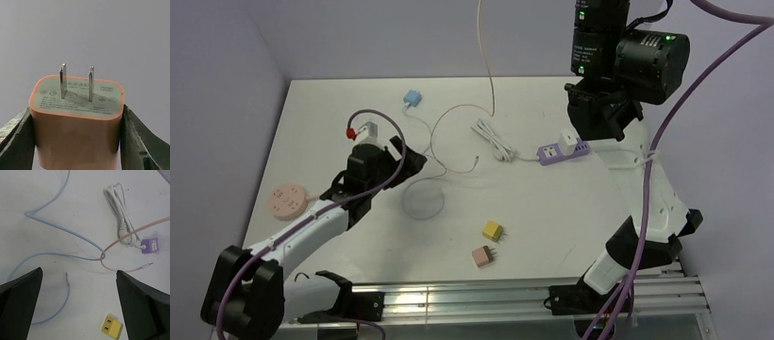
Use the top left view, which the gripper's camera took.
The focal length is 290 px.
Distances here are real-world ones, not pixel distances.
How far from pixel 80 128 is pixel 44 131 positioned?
0.017 m

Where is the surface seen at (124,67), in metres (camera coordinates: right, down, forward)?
(0.076, -0.035, 0.567)

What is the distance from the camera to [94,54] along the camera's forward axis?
0.596m

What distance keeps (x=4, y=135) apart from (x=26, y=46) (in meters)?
0.587

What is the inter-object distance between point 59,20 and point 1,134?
55.6 centimetres

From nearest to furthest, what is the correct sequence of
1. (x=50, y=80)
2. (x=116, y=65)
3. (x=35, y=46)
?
(x=50, y=80) < (x=116, y=65) < (x=35, y=46)

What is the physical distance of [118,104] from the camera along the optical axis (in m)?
0.126

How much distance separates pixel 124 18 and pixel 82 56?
116mm

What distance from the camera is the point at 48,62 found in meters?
0.645

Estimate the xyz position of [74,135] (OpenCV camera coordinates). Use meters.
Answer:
(-0.005, 0.022, 0.128)

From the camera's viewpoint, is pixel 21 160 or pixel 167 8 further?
pixel 167 8

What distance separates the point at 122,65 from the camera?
568mm

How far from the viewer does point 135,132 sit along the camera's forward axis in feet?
0.357

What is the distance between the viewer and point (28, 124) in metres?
0.129

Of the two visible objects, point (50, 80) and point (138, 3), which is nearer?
point (50, 80)

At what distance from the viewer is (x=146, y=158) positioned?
8.5cm

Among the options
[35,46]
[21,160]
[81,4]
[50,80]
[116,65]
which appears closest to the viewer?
[21,160]

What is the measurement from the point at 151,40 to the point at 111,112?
0.447m

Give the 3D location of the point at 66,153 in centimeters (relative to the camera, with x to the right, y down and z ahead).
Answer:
(-0.9, 3.2, 13.7)

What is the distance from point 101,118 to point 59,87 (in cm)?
2.9

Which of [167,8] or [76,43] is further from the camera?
[76,43]

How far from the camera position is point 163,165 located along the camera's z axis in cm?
7.7

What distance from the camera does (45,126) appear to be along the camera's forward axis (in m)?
0.128
